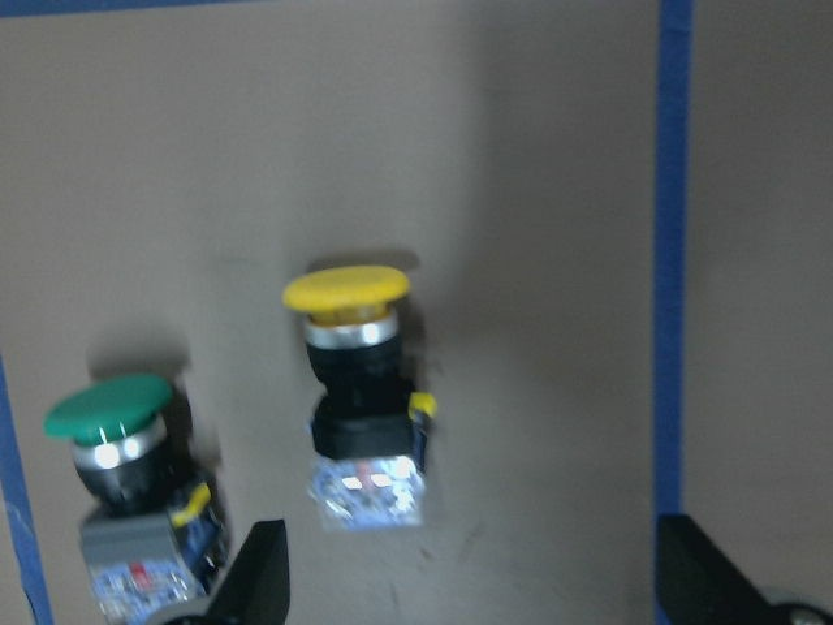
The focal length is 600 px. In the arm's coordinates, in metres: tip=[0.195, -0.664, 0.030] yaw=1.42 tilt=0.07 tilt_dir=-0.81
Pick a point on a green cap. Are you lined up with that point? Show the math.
Green cap: pixel (120, 406)
Going straight down, the gripper lands at: (462, 462)
Gap right in the picture ≈ -0.109 m
Gap up in the picture ≈ 0.026 m
Picture right, in the arm's axes = (cos(yaw), sin(yaw)) = (cos(1.42), sin(1.42)) = (0.150, 0.989)
Picture up, in the arm's axes = (-sin(yaw), cos(yaw)) = (-0.989, 0.150)
Move = gap right · picture right + gap up · picture up = -0.109 · (0.150, 0.989) + 0.026 · (-0.989, 0.150) = (-0.042, -0.104) m
Target = tip + move = (0.195, -0.664) + (-0.042, -0.104) = (0.153, -0.768) m
Distance to move = √((-0.042)² + (-0.104)²) = 0.112 m
Lined up (within 0.02 m)? 0.112 ≥ 0.02, so no
